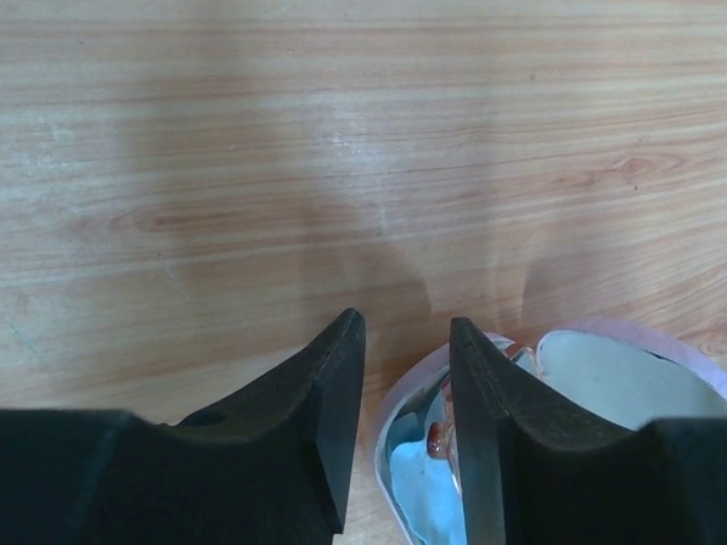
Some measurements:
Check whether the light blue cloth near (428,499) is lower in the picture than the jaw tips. Yes.
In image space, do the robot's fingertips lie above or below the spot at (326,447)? Above.
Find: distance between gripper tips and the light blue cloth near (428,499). Roughly 5 centimeters.
